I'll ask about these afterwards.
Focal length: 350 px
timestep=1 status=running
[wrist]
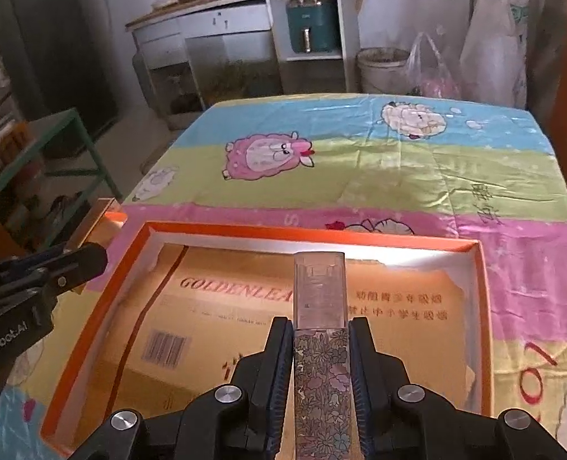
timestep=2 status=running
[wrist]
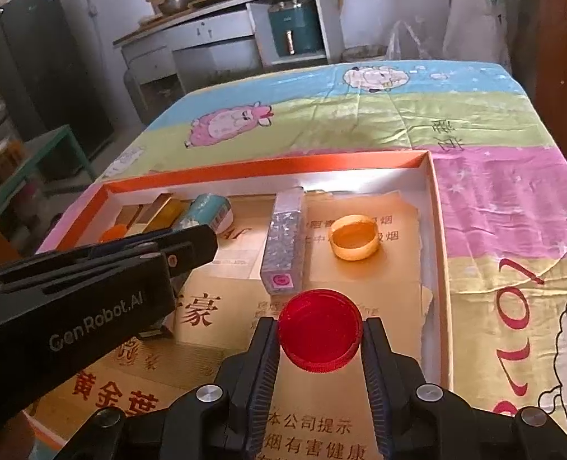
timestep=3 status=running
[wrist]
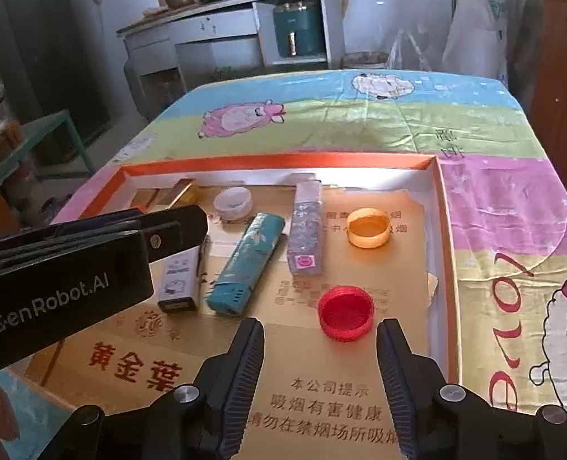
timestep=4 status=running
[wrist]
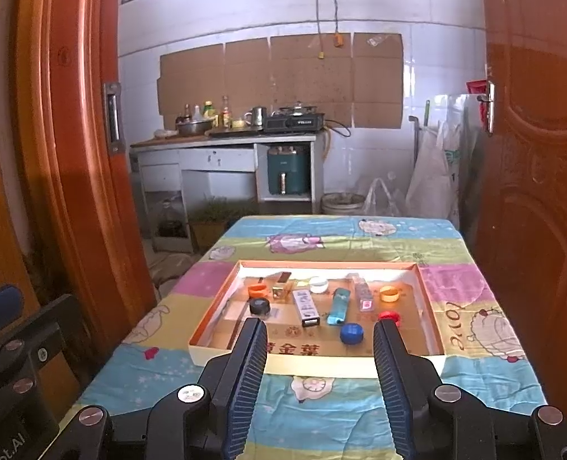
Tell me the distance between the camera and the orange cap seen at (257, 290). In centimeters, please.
53.6 centimeters from the camera.
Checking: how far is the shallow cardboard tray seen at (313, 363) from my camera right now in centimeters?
It's about 35.8 centimeters away.
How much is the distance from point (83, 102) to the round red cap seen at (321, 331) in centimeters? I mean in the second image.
About 289.0 centimeters, straight-line.
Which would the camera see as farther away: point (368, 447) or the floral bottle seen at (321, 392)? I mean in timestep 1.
The floral bottle seen at (321, 392) is the more distant one.
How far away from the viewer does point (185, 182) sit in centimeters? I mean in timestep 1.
Estimated at 42.0 centimeters.
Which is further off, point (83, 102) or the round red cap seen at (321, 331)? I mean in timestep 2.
Point (83, 102).
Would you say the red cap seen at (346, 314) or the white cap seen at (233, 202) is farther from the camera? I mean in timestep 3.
My answer is the white cap.
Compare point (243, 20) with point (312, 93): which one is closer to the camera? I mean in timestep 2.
Going with point (312, 93).
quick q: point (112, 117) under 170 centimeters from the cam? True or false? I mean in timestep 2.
false
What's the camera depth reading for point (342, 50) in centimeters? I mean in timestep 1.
It's 144.8 centimeters away.
